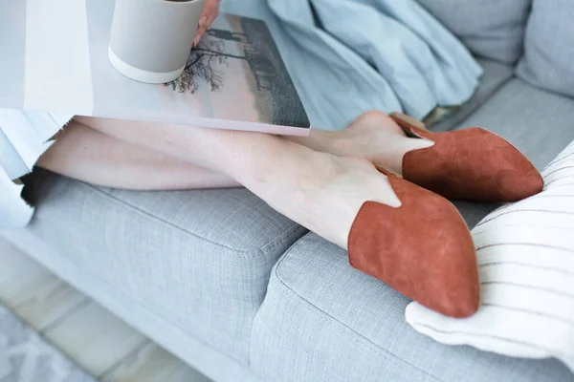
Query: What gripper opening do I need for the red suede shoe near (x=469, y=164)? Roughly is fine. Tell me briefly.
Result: About 9 cm.
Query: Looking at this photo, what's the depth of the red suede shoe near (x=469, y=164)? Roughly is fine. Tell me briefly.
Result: 112 cm, roughly.
